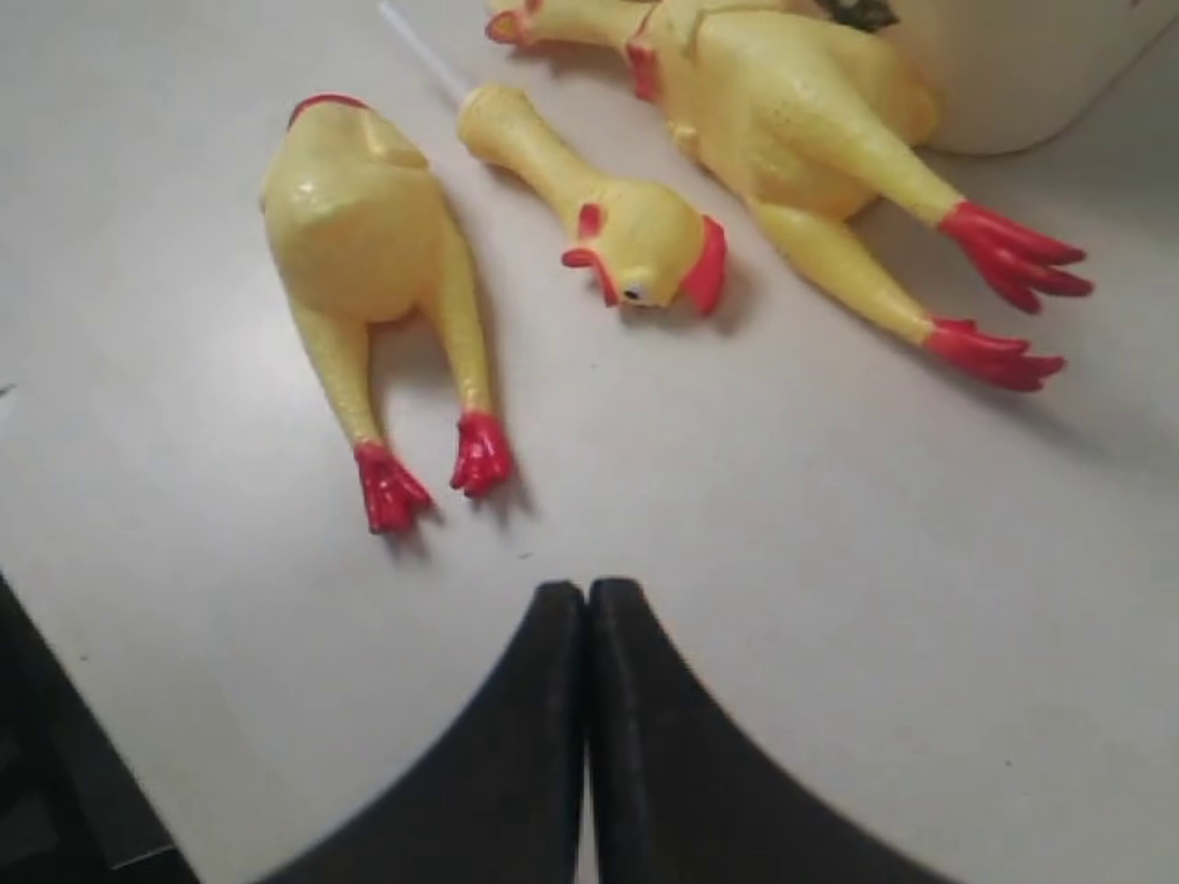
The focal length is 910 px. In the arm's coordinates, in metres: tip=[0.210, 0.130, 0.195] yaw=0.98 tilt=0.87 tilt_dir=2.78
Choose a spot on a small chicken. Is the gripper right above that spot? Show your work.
Small chicken: pixel (361, 231)
Where the gripper would land: (741, 799)
Offset right in the image ≈ -0.136 m
Offset up in the image ≈ 0.211 m
Image right, in the arm's axes = (cos(yaw), sin(yaw)) = (cos(0.98), sin(0.98)) = (0.557, 0.830)
Image up, in the arm's axes = (-sin(yaw), cos(yaw)) = (-0.830, 0.557)
Move = offset right × image right + offset up × image up = -0.136 × (0.557, 0.830) + 0.211 × (-0.830, 0.557) = (-0.251, 0.005) m
New position = tip + move = (0.210, 0.130) + (-0.251, 0.005) = (-0.041, 0.135) m
Length of the move = √((-0.251)² + 0.005²) = 0.251 m
Lined up (within 0.02 m)? 0.251 ≥ 0.02, so no
